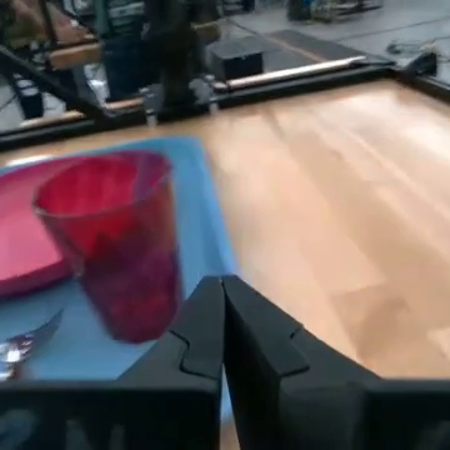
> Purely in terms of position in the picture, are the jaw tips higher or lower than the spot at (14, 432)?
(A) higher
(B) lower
A
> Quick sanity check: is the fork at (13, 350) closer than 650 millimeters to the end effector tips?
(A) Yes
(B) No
A
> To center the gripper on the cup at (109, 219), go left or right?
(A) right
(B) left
B
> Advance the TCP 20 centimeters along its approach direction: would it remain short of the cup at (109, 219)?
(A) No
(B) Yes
A
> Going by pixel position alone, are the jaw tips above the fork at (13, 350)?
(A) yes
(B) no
A
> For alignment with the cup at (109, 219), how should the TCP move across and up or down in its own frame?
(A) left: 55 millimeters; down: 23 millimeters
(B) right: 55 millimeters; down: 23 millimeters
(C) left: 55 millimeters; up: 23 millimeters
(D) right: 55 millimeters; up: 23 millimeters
A
